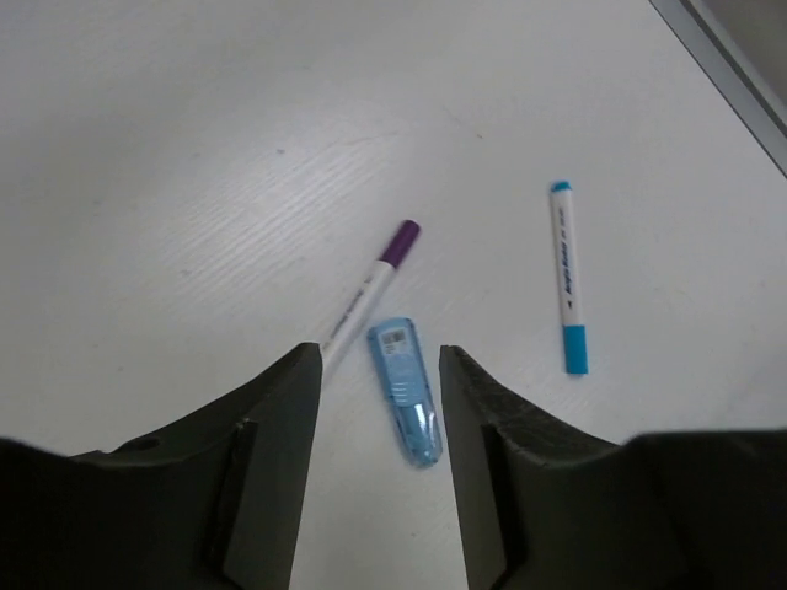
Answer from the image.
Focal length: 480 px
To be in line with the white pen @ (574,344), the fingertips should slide 11.7 cm right.
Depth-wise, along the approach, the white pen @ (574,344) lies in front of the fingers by 8.6 cm.
